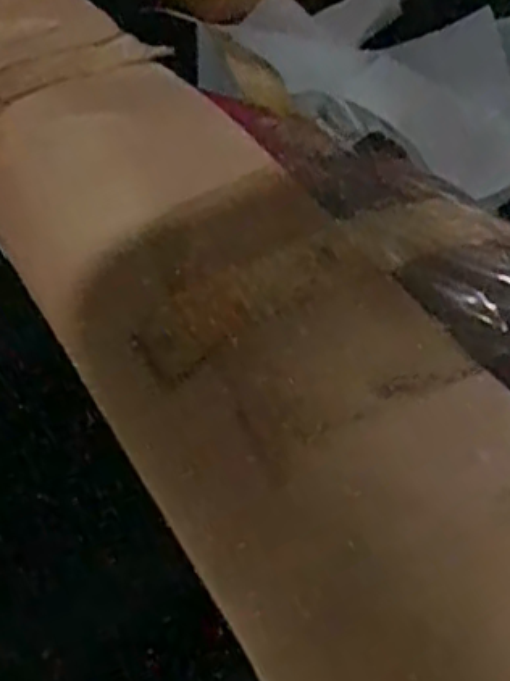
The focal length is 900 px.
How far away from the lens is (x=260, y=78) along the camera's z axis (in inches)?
6.90

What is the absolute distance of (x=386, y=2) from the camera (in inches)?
39.45

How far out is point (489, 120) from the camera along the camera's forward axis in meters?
0.796

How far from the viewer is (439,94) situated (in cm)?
83.0

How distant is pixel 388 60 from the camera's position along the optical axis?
873 millimetres

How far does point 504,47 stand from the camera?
2.734ft
